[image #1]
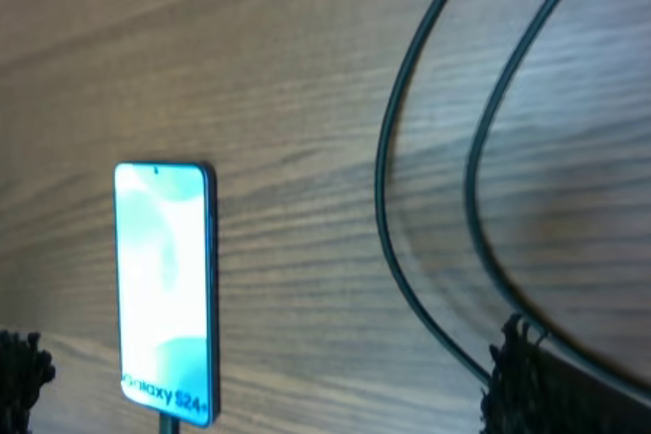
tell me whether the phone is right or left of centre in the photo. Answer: Left
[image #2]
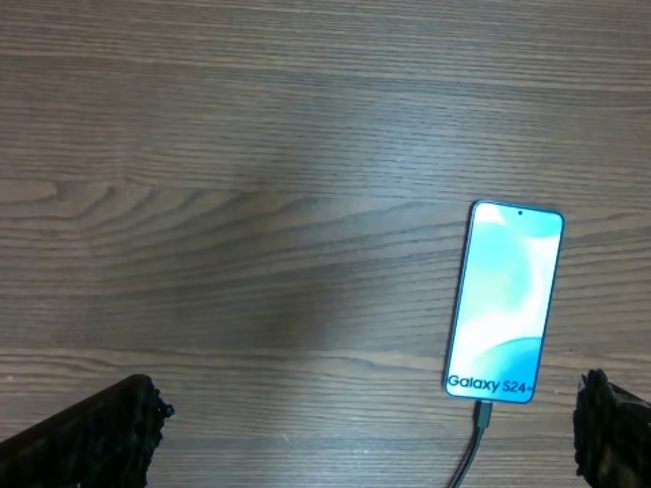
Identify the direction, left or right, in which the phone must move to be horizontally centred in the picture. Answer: Left
